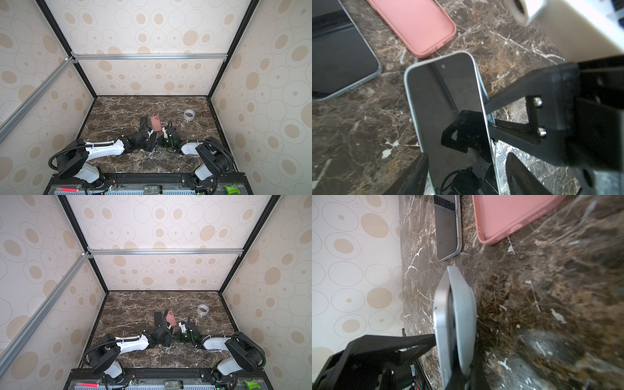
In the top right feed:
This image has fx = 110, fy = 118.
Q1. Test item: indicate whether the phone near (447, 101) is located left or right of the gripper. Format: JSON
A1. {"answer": "left"}

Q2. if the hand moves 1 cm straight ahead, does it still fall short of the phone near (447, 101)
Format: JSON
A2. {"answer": true}

